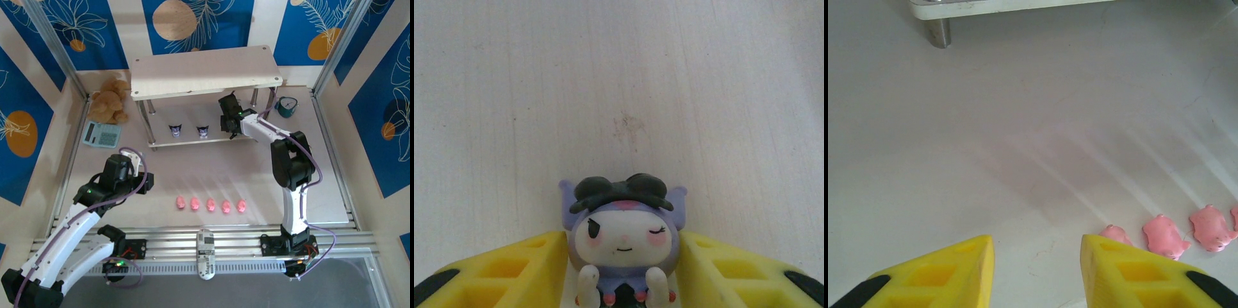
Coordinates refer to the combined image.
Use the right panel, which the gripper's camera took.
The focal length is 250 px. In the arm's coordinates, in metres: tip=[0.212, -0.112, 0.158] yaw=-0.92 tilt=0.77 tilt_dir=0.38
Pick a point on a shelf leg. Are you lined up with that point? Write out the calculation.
Shelf leg: pixel (940, 32)
Where the gripper would land if it went straight down: (997, 236)
Error right in the picture ≈ -0.064 m
Error up in the picture ≈ 0.187 m
Picture right, in the arm's axes = (cos(yaw), sin(yaw)) = (cos(-0.92), sin(-0.92)) = (0.606, -0.796)
Picture up, in the arm's axes = (-sin(yaw), cos(yaw)) = (0.796, 0.606)
Move = error right · picture right + error up · picture up = -0.064 · (0.606, -0.796) + 0.187 · (0.796, 0.606) = (0.110, 0.164) m
New position = tip + move = (0.212, -0.112) + (0.110, 0.164) = (0.322, 0.052) m
Length of the move = √(0.110² + 0.164²) = 0.197 m
Lined up (within 0.02 m)? 0.197 ≥ 0.02, so no
